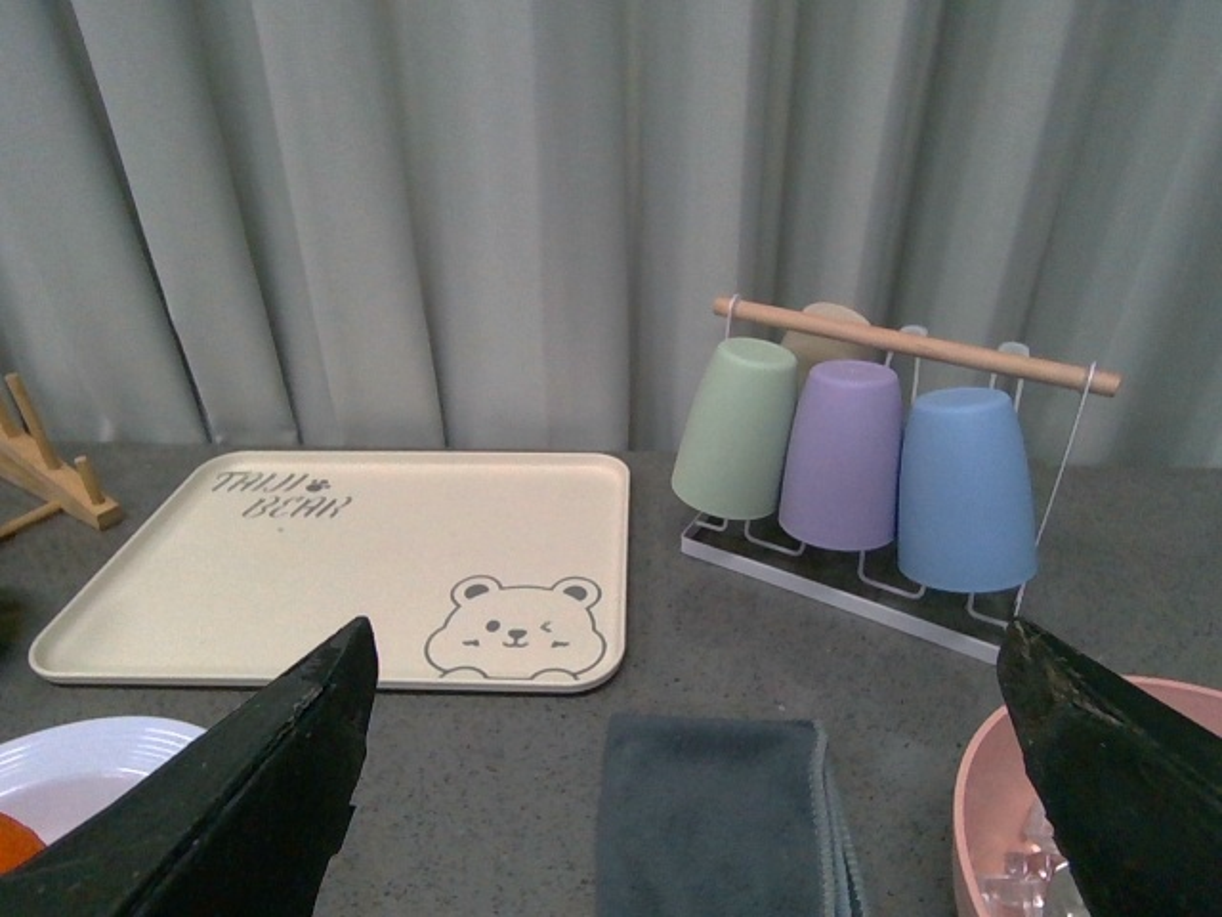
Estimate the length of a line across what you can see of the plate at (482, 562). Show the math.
True span: about 38.4 cm
Opposite edges: (107, 563), (625, 574)
Apparent span = sqrt((625 - 107)^2 + (574 - 563)^2) = 518 px
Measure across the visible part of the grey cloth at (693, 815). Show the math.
True span: about 12.0 cm
Opposite edges: (598, 815), (842, 815)
Apparent span = 842 - 598 = 244 px
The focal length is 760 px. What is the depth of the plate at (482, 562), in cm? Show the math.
Depth = focal length * true span / apparent span = 760 * 38.4 / 518 = 56.3 cm
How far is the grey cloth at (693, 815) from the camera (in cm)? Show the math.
Depth = focal length * true span / apparent span = 760 * 12.0 / 244 = 37.4 cm
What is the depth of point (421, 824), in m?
0.381
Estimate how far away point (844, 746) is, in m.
0.419
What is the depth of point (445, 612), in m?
0.518
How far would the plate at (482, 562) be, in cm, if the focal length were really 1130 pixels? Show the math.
Depth = focal length * true span / apparent span = 1130 * 38.4 / 518 = 83.8 cm
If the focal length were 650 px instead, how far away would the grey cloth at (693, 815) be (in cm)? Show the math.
Depth = focal length * true span / apparent span = 650 * 12.0 / 244 = 32.0 cm
